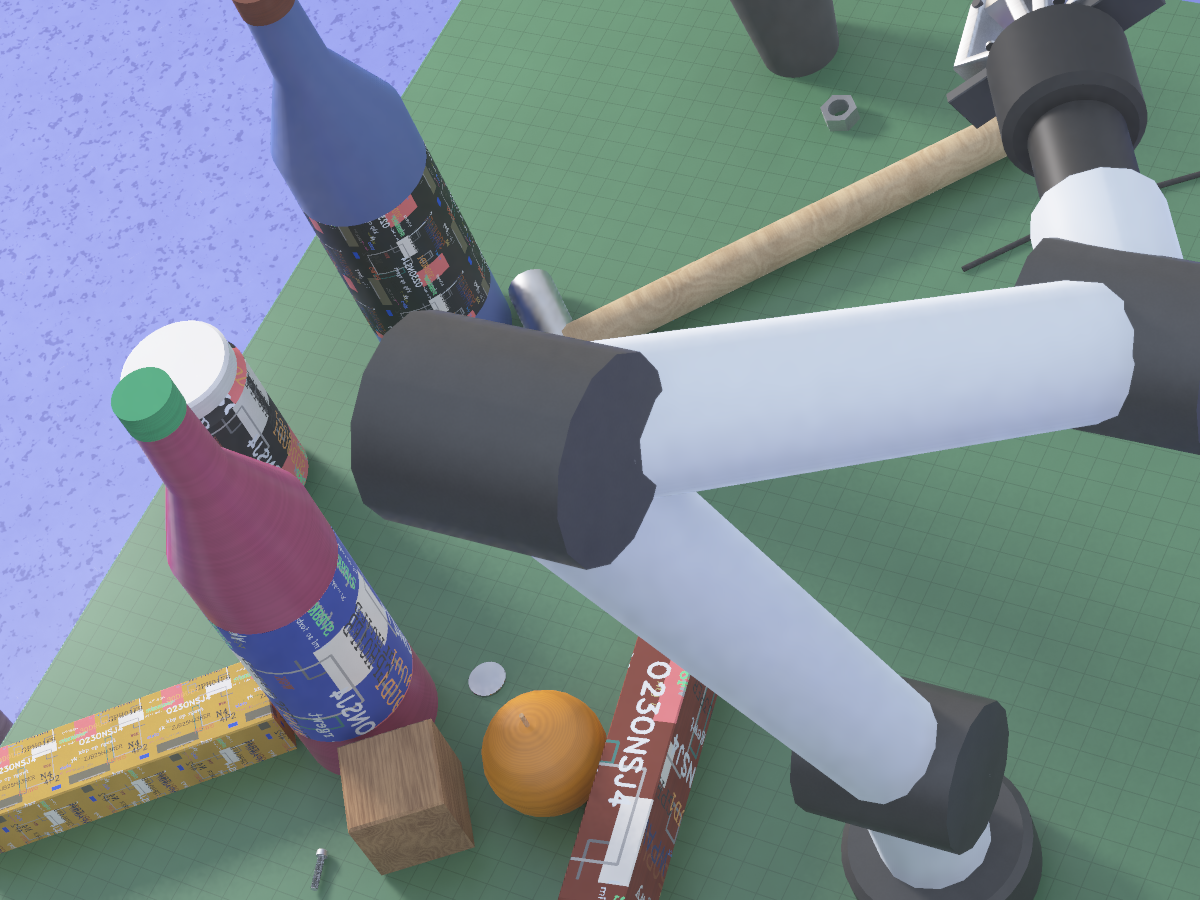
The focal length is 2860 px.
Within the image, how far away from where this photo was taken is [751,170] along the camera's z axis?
1.673m

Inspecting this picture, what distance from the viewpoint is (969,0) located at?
1.699 m

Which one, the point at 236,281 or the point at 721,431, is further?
the point at 236,281

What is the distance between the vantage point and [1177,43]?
163.4 centimetres

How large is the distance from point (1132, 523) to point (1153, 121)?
0.879ft

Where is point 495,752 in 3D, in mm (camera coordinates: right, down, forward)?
(-52, 151, 1431)

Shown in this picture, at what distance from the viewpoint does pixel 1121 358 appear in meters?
1.033

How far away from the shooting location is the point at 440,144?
175.8cm

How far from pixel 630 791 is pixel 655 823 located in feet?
0.065

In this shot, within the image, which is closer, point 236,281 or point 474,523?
point 474,523

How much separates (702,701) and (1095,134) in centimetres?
44.0

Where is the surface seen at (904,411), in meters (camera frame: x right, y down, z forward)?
(0.104, -0.013, 0.978)

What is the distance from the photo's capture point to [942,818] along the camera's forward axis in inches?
49.17

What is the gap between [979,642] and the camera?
144.9 centimetres

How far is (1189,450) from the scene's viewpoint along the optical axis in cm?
105.4

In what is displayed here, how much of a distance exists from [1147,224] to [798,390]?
8.03 inches

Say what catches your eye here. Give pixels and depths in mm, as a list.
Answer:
- hammer (761, 244): 1606 mm
- bolt (318, 868): 1481 mm

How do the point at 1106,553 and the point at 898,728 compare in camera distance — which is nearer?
the point at 898,728
